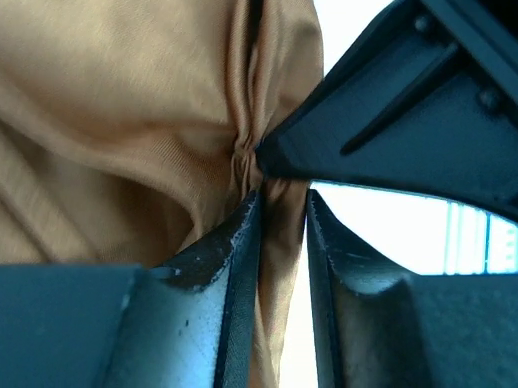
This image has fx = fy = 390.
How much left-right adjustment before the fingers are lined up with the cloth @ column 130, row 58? Roughly 2.0 in left.
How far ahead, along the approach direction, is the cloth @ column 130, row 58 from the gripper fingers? Estimated 1.2 in.
